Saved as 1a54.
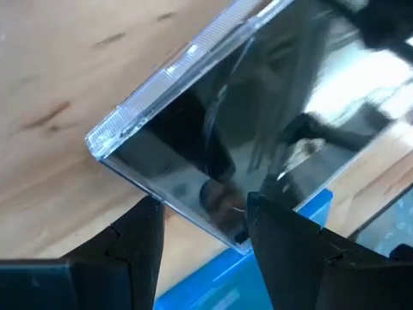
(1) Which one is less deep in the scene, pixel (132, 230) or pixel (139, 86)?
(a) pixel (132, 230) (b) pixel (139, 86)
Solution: (a) pixel (132, 230)
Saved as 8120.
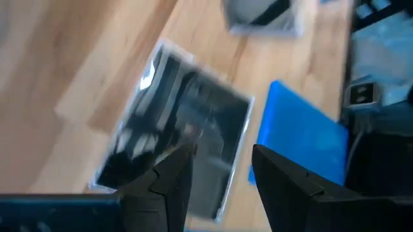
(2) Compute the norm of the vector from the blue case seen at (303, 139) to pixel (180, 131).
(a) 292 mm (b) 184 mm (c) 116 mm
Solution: (b) 184 mm
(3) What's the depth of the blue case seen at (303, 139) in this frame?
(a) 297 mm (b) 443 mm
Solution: (a) 297 mm
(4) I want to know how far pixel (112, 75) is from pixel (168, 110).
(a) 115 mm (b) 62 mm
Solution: (b) 62 mm
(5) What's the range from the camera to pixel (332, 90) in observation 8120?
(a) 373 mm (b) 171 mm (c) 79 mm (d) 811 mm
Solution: (a) 373 mm
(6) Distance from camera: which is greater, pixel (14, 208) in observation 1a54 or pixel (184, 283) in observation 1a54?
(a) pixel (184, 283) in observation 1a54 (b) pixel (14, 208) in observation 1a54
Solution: (a) pixel (184, 283) in observation 1a54
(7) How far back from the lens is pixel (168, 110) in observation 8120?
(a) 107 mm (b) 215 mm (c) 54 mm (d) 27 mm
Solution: (b) 215 mm
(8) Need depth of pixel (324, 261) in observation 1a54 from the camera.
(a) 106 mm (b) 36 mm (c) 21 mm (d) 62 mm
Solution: (d) 62 mm
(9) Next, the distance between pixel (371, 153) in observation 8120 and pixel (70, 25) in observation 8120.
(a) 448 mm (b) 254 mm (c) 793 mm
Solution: (a) 448 mm
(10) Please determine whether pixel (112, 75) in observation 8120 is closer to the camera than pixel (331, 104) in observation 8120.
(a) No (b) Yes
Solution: (b) Yes
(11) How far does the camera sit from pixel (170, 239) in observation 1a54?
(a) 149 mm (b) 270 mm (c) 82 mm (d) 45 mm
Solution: (a) 149 mm
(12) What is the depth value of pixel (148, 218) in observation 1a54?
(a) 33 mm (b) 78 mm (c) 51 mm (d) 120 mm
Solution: (b) 78 mm
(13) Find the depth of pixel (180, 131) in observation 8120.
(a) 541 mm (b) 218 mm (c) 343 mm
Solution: (b) 218 mm
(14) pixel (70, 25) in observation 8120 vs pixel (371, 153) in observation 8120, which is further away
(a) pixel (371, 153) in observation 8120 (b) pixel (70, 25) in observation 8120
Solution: (a) pixel (371, 153) in observation 8120
